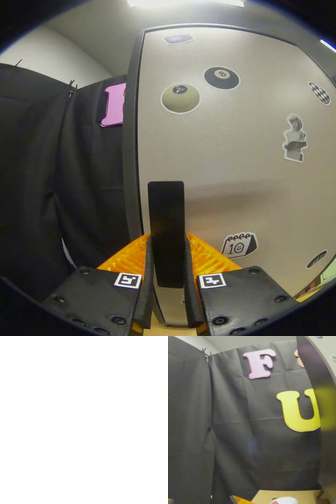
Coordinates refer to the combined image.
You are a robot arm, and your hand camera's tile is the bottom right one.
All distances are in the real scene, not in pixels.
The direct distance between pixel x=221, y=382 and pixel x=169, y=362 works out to 0.49 metres.
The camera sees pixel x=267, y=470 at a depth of 0.92 metres.
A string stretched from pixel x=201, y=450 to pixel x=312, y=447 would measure 0.79 metres.
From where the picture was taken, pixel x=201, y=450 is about 0.87 metres away.
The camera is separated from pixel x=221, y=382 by 1.14 metres.
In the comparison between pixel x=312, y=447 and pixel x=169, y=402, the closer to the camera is pixel x=169, y=402.
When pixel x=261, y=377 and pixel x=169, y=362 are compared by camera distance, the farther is pixel x=261, y=377.
